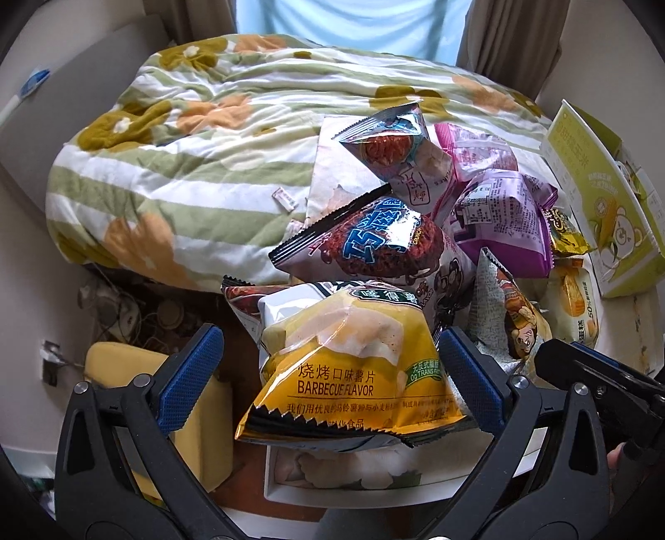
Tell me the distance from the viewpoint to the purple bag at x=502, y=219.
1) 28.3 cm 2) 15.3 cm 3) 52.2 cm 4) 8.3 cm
2

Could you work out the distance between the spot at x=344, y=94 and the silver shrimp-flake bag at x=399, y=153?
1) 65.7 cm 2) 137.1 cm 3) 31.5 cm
1

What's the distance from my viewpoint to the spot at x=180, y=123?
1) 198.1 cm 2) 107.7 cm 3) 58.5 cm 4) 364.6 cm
3

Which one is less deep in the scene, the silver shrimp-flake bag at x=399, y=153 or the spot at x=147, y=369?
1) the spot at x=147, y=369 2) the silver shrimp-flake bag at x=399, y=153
2

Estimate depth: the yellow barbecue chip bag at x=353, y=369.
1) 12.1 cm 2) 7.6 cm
2

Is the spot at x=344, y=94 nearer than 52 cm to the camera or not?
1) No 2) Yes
1

